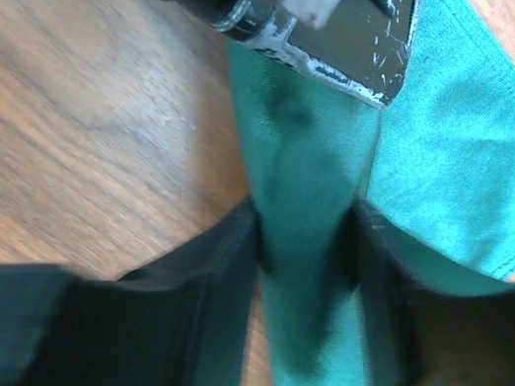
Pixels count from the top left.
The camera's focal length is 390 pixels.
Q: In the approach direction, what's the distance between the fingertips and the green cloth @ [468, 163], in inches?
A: It's 0.6 inches.
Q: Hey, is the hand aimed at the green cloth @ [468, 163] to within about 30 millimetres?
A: no
